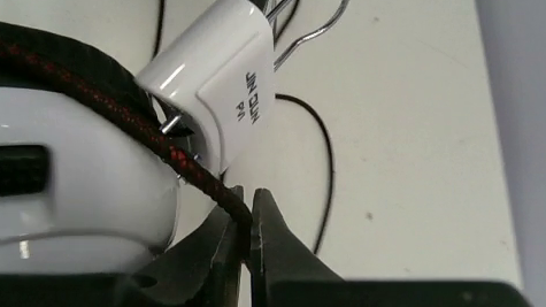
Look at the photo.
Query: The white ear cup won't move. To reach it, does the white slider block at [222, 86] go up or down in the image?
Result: down
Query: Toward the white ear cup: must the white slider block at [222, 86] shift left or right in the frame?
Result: left
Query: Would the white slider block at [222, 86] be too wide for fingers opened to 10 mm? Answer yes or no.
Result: yes
